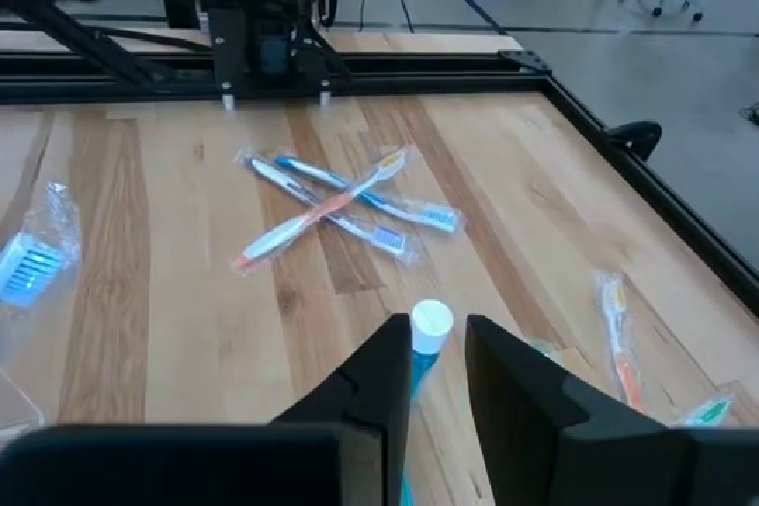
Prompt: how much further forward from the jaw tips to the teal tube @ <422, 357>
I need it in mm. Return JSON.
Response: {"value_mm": 116}

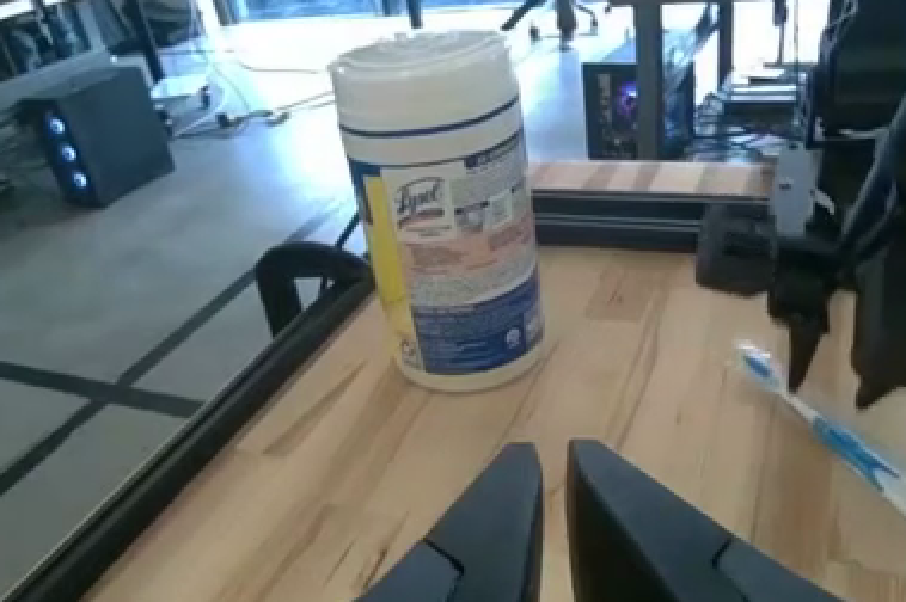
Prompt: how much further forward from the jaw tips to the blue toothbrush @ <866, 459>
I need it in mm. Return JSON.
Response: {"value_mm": 260}

